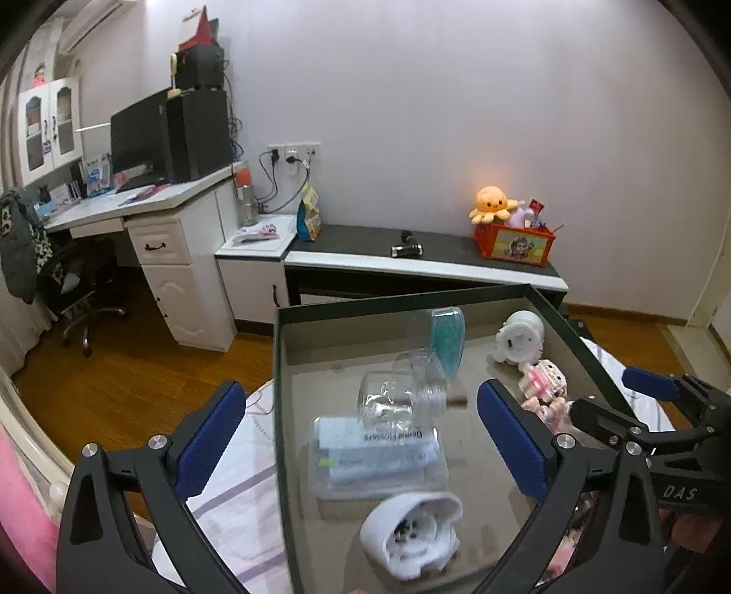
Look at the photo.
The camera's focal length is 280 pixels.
**Next, the distance between point 268,75 and point 257,393. In mm, please.**
1288 mm

**Give a pixel on a low cabinet, and its distance along the optical axis in mm. Answer "none" if you can't see it.**
425,261, 1046 mm

**Locate the dark-rimmed tray and estimate the distance from the camera (mm). Answer "none" if you can't see it.**
279,411, 170 mm

**Tell me the distance from the camera to point 449,250. In mm, please.**
1128 mm

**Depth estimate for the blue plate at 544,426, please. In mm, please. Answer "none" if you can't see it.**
none

**between the desk and point 177,288 which is further from camera
Answer "none" if you can't see it.**
point 177,288

